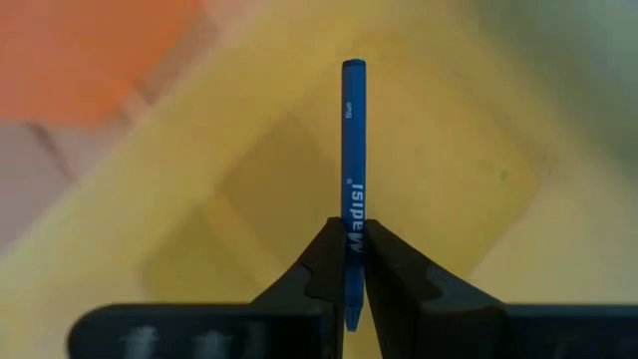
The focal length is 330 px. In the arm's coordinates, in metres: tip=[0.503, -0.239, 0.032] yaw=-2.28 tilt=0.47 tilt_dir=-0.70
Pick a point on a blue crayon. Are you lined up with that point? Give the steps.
Blue crayon: at (351, 179)
Spot straight below the gripper: (349, 234)
Gap right in the picture ≈ -0.001 m
Gap up in the picture ≈ 0.016 m
Picture right, in the arm's axes = (cos(yaw), sin(yaw)) = (cos(-2.28), sin(-2.28)) = (-0.651, -0.759)
Picture up, in the arm's axes = (-sin(yaw), cos(yaw)) = (0.759, -0.651)
Move = gap right · picture right + gap up · picture up = -0.001 · (-0.651, -0.759) + 0.016 · (0.759, -0.651) = (0.013, -0.010) m
Target = tip + move = (0.503, -0.239) + (0.013, -0.010) = (0.516, -0.249) m
Length of the move = √(0.013² + (-0.010)²) = 0.016 m
Lined up (within 0.02 m)? 0.016 < 0.02, so yes
